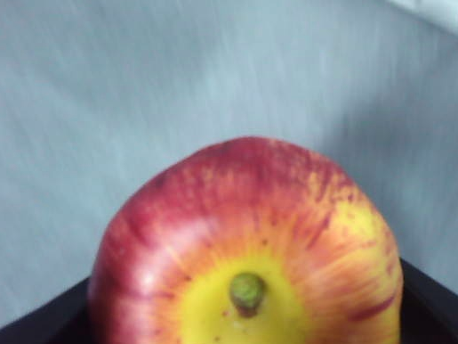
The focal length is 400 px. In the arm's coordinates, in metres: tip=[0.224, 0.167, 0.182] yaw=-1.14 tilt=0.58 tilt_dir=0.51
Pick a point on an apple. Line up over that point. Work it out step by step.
Apple: at (248, 261)
Where the gripper would land: (258, 259)
Offset right in the image: about 0.000 m
Offset up in the image: about 0.001 m
Image right, in the arm's axes = (cos(yaw), sin(yaw)) = (cos(-1.14), sin(-1.14)) = (0.418, -0.909)
Image up, in the arm's axes = (-sin(yaw), cos(yaw)) = (0.909, 0.418)
Move = offset right * image right + offset up * image up = 0.000 * (0.418, -0.909) + 0.001 * (0.909, 0.418) = (0.001, 0.000) m
New position = tip + move = (0.224, 0.167) + (0.001, 0.000) = (0.225, 0.167) m
Length of the move = sqrt(0.001^2 + 0.000^2) = 0.001 m
Lined up already (within 0.02 m)? 0.001 < 0.02, so yes
